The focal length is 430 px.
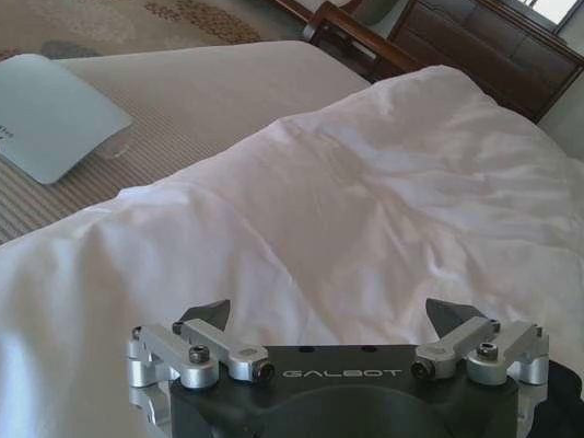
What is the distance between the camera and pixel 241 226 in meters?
0.340

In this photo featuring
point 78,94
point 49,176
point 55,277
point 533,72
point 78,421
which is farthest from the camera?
point 533,72

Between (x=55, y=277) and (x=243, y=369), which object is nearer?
(x=243, y=369)

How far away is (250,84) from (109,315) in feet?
2.898

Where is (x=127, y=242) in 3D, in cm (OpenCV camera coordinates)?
(-10.6, 1.5, 28.2)

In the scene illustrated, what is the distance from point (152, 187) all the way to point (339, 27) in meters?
1.411

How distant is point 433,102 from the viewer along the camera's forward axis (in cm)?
99.3

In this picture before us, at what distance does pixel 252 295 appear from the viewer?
1.039 ft

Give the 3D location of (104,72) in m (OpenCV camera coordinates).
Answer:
(-0.344, -0.269, 0.796)

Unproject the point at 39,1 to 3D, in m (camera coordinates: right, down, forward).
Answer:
(-1.027, -0.887, 1.766)

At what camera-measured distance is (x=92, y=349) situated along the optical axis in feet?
0.748

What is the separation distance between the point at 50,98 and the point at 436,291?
1.796ft

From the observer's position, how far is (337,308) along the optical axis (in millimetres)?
366

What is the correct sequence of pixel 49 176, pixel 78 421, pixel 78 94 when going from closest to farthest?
pixel 78 421, pixel 49 176, pixel 78 94

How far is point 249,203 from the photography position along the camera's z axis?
0.363m

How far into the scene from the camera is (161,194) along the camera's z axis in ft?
1.102

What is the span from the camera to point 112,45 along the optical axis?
1781 millimetres

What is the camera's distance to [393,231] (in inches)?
19.54

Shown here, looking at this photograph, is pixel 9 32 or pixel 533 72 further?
pixel 533 72

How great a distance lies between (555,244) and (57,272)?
2.284 ft

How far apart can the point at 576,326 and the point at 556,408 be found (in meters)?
0.198

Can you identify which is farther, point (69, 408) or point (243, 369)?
point (69, 408)

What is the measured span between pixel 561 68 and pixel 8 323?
296.6cm
